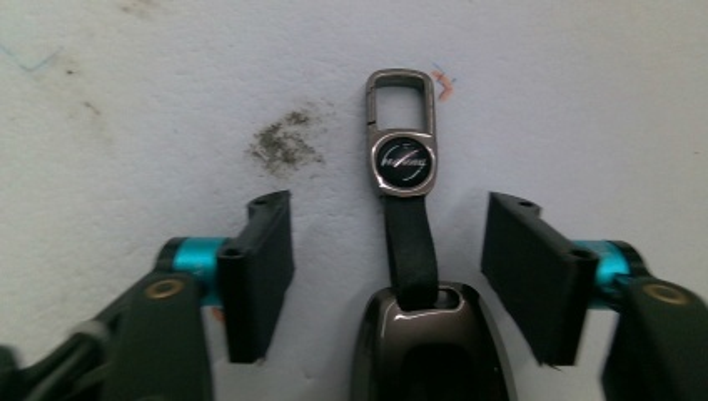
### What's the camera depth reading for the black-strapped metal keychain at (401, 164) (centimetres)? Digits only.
10.7

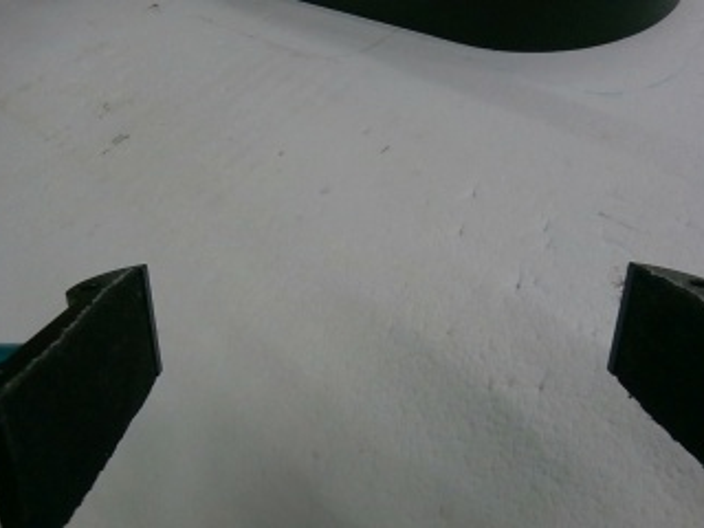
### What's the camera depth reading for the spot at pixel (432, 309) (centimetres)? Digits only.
14.9

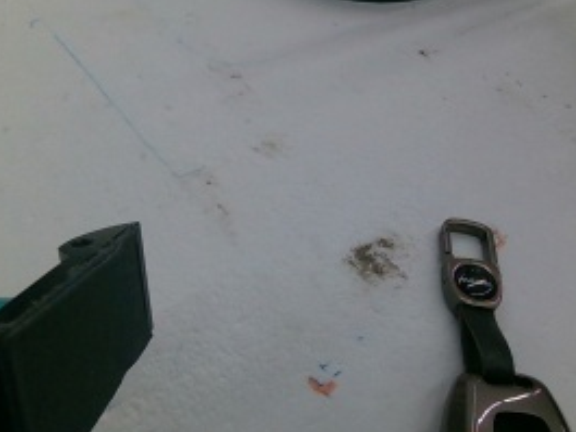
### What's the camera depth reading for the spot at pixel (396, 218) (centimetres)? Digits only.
19.7

